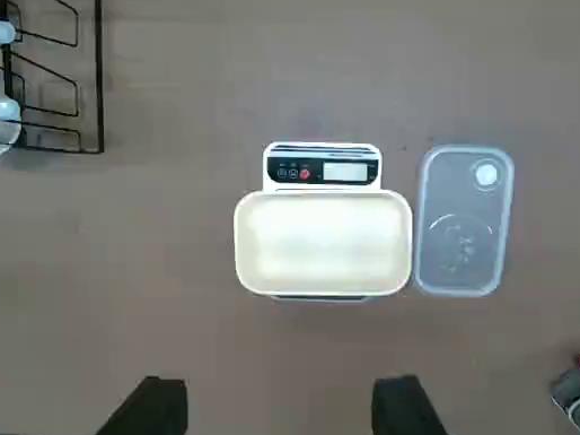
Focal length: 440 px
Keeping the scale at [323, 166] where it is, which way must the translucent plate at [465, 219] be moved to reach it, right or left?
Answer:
left
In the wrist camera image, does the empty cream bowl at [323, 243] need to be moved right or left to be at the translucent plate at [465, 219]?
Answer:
right
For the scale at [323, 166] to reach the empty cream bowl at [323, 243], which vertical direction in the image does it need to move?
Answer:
down
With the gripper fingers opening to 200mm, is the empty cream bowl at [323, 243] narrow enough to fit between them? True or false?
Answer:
true
